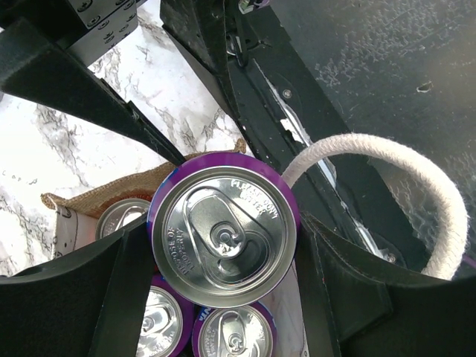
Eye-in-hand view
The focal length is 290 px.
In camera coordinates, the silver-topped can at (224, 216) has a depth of 109 mm.
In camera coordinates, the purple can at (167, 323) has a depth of 208 mm.
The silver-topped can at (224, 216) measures 57 mm across.
